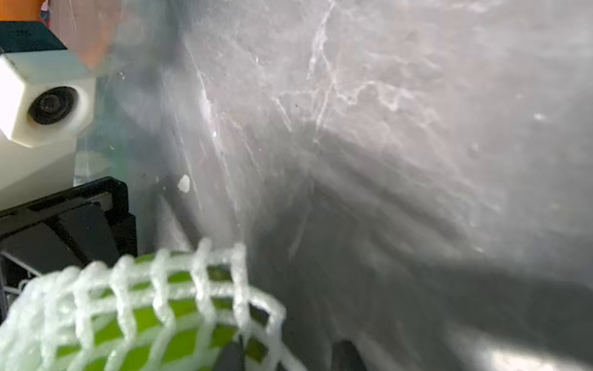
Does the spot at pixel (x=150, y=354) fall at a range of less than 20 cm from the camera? yes
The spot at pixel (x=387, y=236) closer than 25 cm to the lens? yes
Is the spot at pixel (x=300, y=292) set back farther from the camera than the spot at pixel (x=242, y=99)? no
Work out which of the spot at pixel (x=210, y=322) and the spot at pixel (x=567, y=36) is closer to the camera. the spot at pixel (x=567, y=36)
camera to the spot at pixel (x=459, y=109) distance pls 9.8 cm
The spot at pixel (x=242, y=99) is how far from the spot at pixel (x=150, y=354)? 9.4 cm
